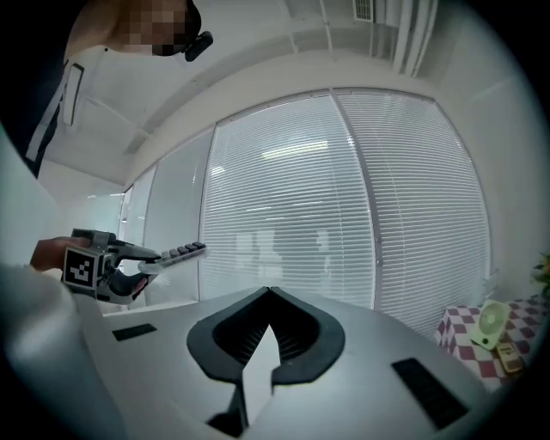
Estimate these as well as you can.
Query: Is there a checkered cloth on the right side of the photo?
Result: Yes, a checkered cloth is on the right side.
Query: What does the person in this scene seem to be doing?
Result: Operating hand-held grippers
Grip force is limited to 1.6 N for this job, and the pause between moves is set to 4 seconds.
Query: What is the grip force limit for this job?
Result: 1.6 N
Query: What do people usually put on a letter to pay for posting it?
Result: A postage stamp
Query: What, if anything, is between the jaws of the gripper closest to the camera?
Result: A thin, flat white object
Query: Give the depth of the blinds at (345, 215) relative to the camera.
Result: Around 23.3 inches
